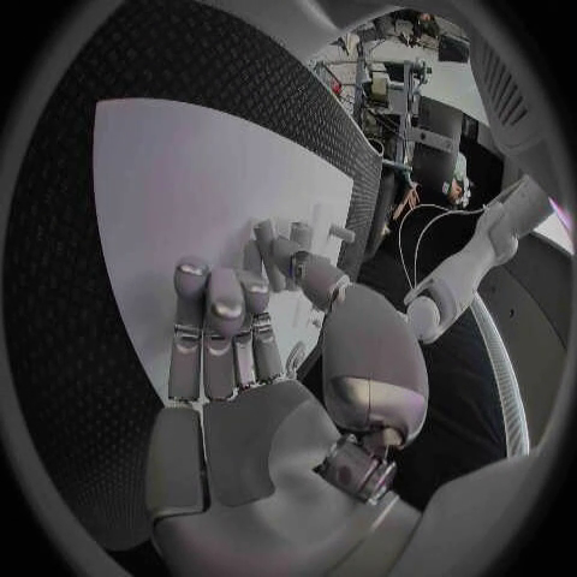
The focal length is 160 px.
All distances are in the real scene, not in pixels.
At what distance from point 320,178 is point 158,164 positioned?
7.72 inches

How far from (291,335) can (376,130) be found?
4.680 feet

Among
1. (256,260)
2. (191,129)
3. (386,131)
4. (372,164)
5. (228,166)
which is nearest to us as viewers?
(191,129)

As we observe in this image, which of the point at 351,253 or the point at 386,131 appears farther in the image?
the point at 386,131

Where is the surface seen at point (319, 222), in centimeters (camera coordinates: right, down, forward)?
(5.4, -8.0, 23.8)

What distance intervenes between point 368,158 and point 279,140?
361 millimetres

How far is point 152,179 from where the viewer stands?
0.069 metres

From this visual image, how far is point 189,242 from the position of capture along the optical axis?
0.338 feet

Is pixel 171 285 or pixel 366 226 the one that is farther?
pixel 366 226

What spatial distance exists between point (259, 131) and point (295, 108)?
0.185ft

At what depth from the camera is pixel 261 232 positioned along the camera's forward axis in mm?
135

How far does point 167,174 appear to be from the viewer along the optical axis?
0.076 metres

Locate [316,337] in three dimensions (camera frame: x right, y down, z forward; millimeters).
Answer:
(96, 116, 459)

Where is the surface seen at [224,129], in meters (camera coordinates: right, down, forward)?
(-0.043, -0.092, 0.091)

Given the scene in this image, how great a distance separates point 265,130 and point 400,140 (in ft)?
3.945

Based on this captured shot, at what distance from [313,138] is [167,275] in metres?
0.196

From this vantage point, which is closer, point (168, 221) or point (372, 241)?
point (168, 221)

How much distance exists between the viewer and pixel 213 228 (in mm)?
115

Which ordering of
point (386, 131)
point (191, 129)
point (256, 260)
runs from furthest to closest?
point (386, 131), point (256, 260), point (191, 129)

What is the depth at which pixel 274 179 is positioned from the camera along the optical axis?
0.475 ft

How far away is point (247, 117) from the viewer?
9.9cm

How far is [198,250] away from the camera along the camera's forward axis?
11.1 cm

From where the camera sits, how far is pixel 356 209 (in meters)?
0.384
